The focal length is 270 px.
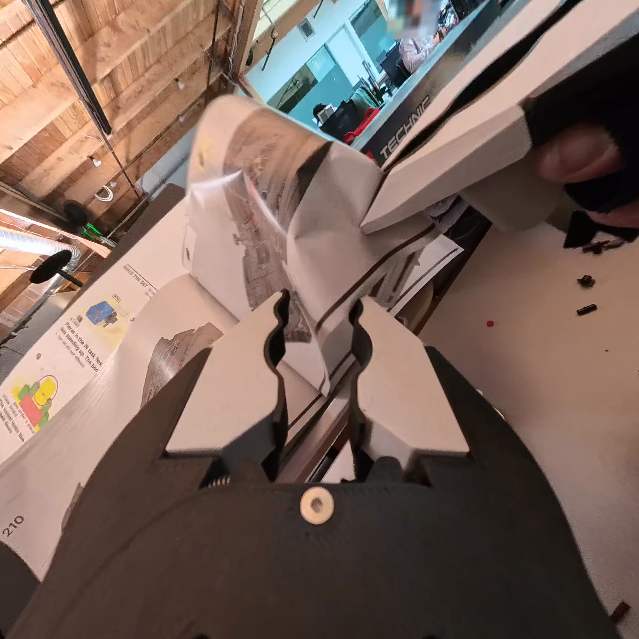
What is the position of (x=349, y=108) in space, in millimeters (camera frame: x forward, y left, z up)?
(3087, -347, 2432)

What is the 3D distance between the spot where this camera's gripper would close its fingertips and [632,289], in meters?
0.34

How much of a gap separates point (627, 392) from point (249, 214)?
13.28 inches

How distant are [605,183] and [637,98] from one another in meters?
0.03

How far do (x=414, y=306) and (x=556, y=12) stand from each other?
0.18 metres

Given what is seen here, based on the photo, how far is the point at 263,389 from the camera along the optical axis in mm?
77

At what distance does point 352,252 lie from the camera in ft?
0.40

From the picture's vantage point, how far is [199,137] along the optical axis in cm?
15.1

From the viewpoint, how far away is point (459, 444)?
63mm

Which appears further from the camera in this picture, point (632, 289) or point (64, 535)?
point (632, 289)

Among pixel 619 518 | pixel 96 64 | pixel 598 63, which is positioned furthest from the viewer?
pixel 96 64

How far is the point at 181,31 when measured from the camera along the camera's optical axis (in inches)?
170.52

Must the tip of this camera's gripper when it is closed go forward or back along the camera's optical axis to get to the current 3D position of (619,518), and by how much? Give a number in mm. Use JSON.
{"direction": "forward", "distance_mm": 42}

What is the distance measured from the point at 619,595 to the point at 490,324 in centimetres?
25.4

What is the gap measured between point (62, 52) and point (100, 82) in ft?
5.59

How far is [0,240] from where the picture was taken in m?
3.05

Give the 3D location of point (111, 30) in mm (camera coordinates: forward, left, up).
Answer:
(3212, 2494, 3463)

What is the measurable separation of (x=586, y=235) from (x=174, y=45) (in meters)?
6.70

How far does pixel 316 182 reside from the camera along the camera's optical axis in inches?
4.44

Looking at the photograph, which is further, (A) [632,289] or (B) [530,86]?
(A) [632,289]

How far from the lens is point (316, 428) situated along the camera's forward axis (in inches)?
7.87

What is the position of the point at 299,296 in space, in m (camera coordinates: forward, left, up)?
(0.130, 0.010, 0.011)

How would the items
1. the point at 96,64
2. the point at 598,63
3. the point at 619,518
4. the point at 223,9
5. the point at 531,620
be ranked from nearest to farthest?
the point at 531,620, the point at 598,63, the point at 619,518, the point at 96,64, the point at 223,9

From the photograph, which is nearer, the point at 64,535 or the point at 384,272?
the point at 64,535

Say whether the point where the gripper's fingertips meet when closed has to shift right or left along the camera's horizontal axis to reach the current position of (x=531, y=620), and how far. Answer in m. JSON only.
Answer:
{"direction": "right", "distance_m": 0.029}

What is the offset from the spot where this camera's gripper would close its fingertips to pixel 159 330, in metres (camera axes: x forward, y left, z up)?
(0.087, 0.143, -0.026)

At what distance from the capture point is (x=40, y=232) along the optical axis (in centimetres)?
407.3
